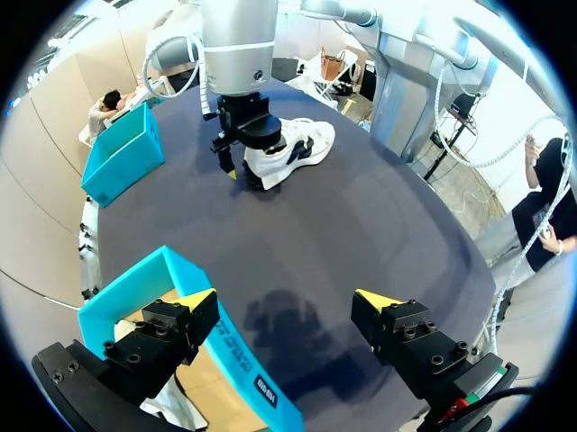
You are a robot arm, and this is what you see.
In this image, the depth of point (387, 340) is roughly 0.06 m.
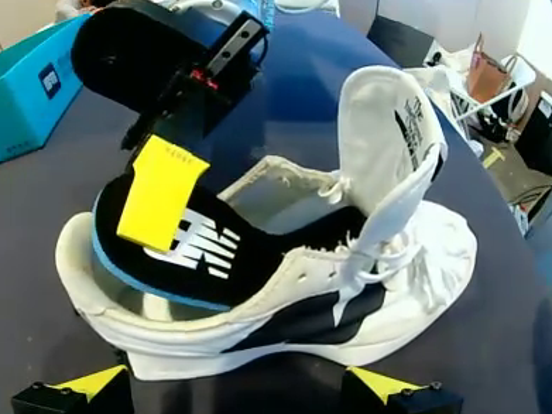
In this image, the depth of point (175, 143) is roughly 0.12 m.
